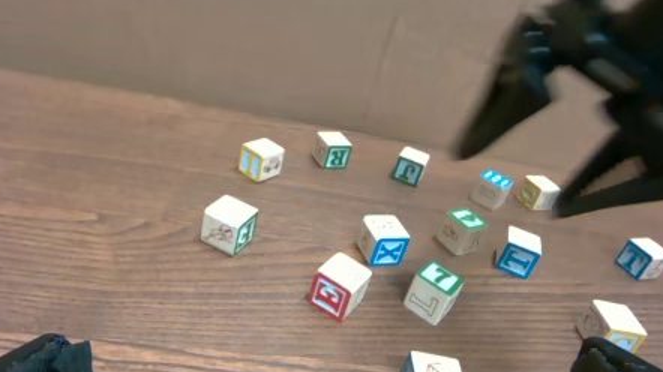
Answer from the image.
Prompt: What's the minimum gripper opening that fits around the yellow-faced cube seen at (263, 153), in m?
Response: Approximately 0.042 m

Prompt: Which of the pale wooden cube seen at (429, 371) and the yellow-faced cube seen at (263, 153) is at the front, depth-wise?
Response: The pale wooden cube

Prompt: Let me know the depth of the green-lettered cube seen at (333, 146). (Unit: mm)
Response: Approximately 511 mm

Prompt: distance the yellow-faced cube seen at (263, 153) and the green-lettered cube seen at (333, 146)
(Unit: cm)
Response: Approximately 8.7 cm

